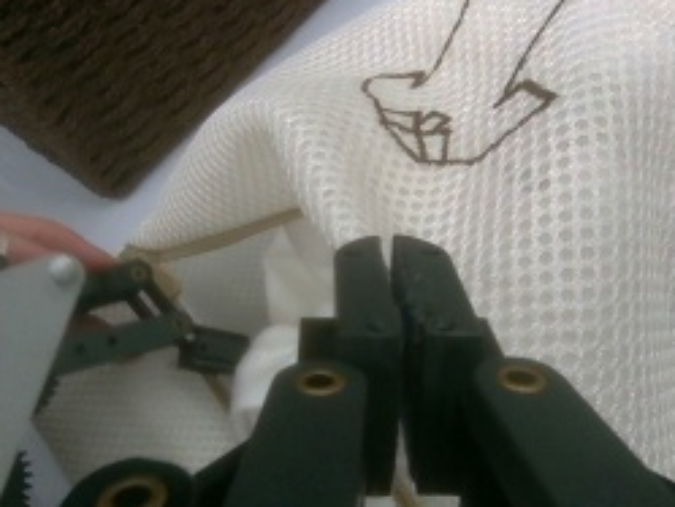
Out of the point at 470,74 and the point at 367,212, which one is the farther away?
The point at 470,74 lies farther out.
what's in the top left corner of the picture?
it's a brown, textured thing with a woven or knitted look.
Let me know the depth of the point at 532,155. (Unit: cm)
Roughly 13.7 centimetres.
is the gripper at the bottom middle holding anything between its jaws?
no, its jaws look closed with nothing visible between them.
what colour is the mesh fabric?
the mesh fabric is white or cream.
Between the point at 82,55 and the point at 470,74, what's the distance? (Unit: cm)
That's roughly 16.7 centimetres.
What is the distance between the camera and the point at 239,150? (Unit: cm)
Looks like 17.3 centimetres.
